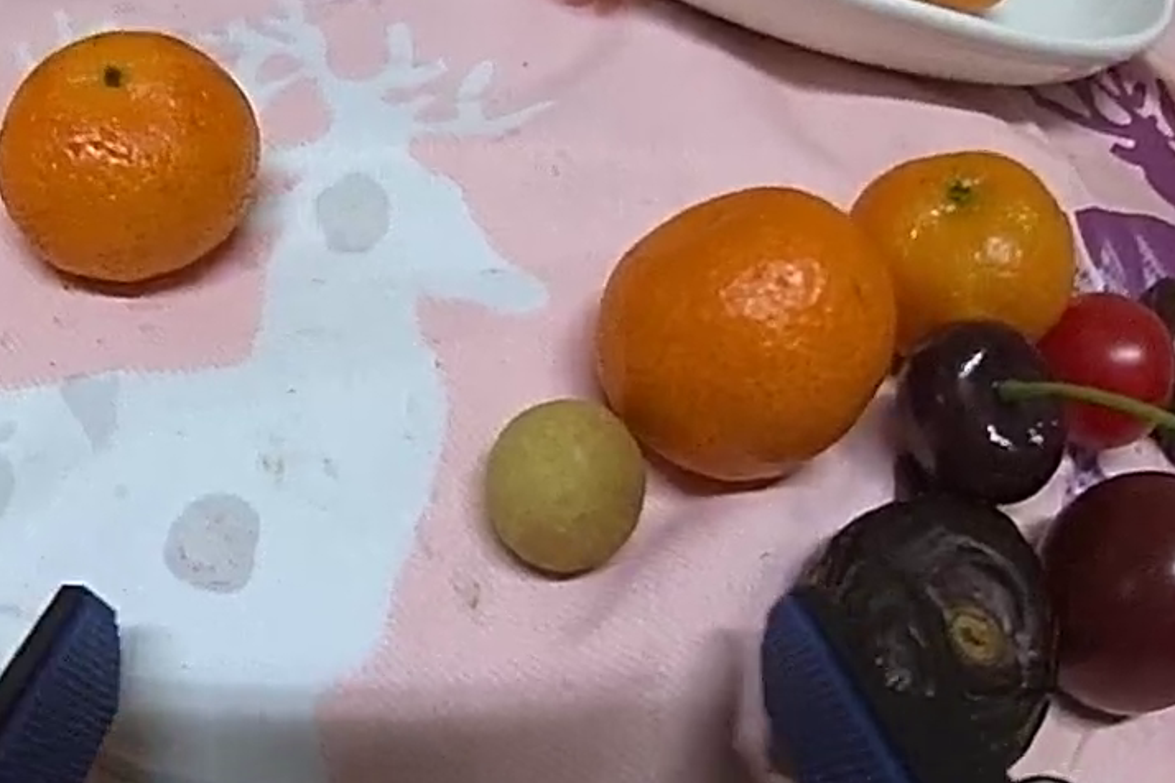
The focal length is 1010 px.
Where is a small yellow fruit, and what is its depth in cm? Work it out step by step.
Position in the image: (565, 466)
Opposite edges: (565, 400), (565, 574)
Span in the image = 574 − 400 = 174 px
Actual span ≈ 2.4 cm
Distance from the camera = focal length × actual span ÷ span in the image = 1010 × 2.4 ÷ 174 = 13.9 cm
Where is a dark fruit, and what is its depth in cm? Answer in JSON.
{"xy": [1151, 569], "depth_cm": 11.6}
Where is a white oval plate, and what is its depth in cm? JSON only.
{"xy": [1086, 5], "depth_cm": 25.4}
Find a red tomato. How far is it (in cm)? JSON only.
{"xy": [1113, 347], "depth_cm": 14.9}
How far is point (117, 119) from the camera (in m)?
0.148
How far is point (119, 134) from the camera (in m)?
0.148
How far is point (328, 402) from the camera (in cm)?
15.4
